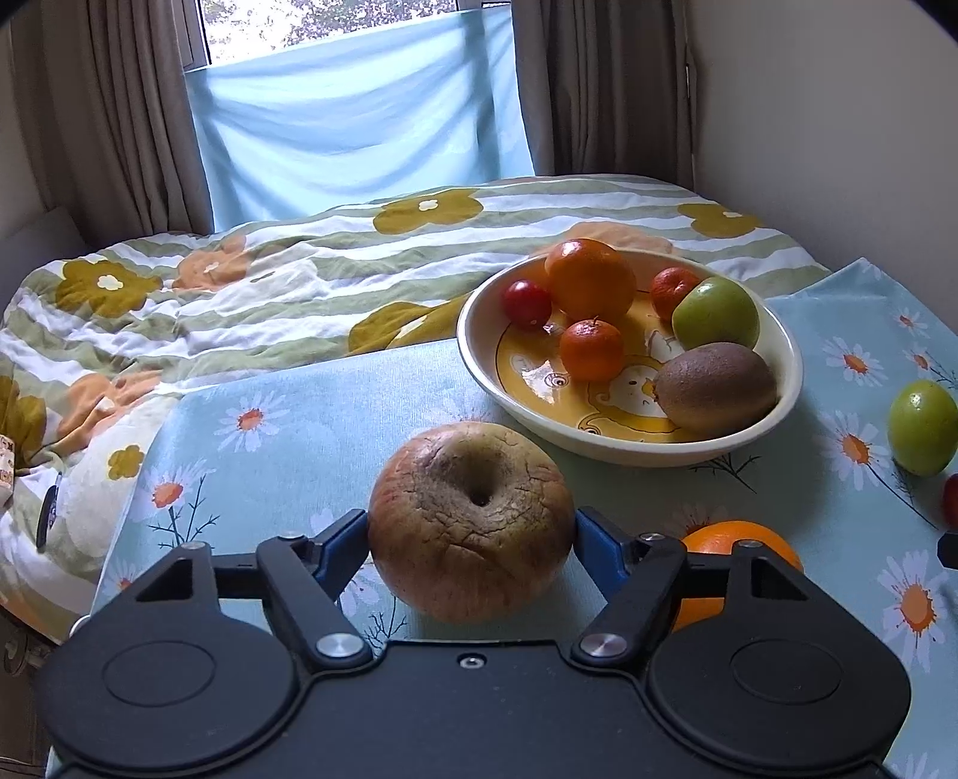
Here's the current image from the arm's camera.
If you cut out the wrinkled brown apple at pixel column 470, row 507 and the kiwi at pixel column 713, row 390 and pasted them in a row reversing their left-to-right order, which would be leftmost, the kiwi at pixel column 713, row 390 or the wrinkled brown apple at pixel column 470, row 507?
The kiwi

If a laser pointer's dot moved from the wrinkled brown apple at pixel column 470, row 507 to the kiwi at pixel column 713, row 390 on a screen displaying this picture, would it travel left or right?
Right

